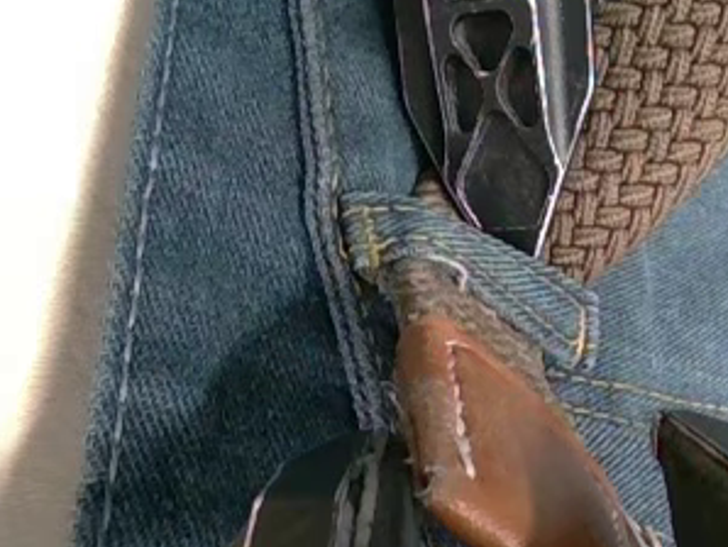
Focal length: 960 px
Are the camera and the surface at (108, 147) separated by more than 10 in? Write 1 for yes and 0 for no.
0
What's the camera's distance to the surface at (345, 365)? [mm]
120 mm
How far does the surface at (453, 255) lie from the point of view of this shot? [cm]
13.2 cm
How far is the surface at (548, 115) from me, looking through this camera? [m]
0.141 m
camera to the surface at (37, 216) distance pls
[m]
0.115 m
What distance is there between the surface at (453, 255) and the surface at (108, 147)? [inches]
1.8 in
